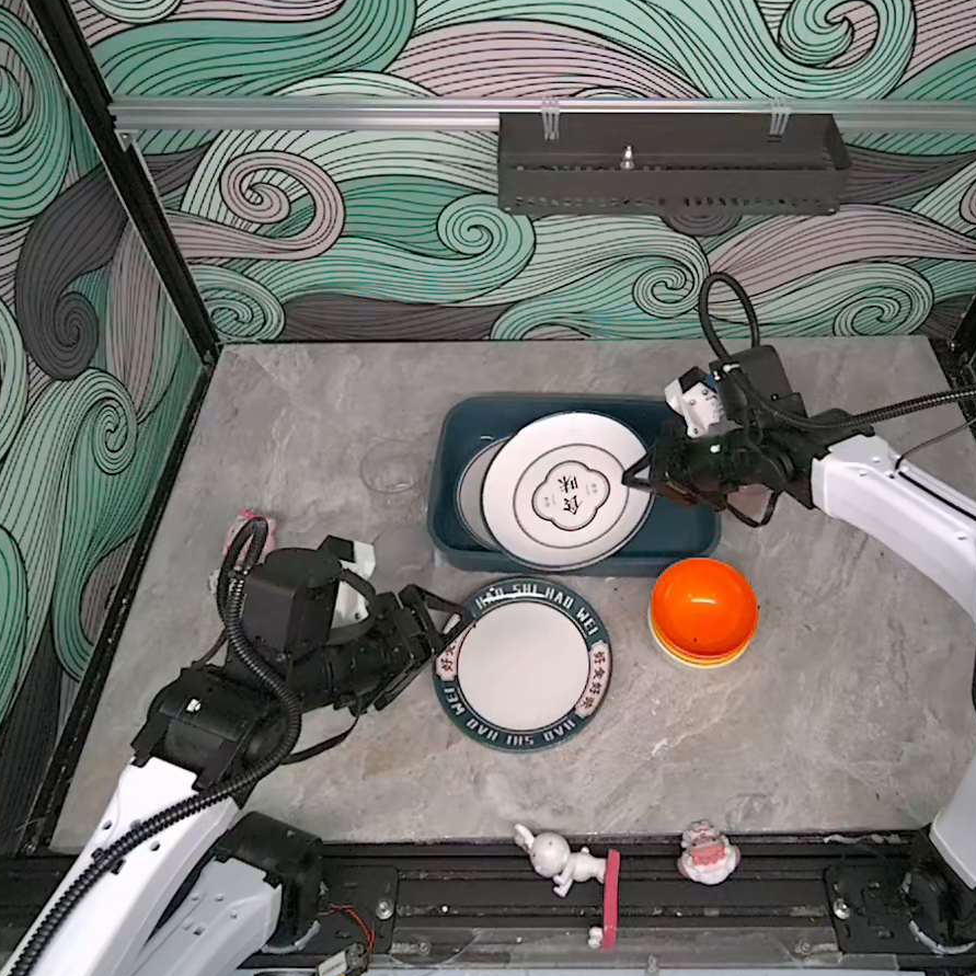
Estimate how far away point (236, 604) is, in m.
0.565
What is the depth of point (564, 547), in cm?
85.3
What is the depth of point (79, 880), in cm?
45.1
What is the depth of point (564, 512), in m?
0.883
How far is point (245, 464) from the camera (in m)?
1.097
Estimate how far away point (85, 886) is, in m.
0.447
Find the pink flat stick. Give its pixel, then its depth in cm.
(612, 859), 74.3 cm
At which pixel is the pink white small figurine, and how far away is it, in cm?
(708, 856), 74.7 cm
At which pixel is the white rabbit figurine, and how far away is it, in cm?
(551, 854), 75.2 cm
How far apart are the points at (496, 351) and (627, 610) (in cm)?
47.6
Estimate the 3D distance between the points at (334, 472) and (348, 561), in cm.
40.2
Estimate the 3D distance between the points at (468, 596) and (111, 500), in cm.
48.5
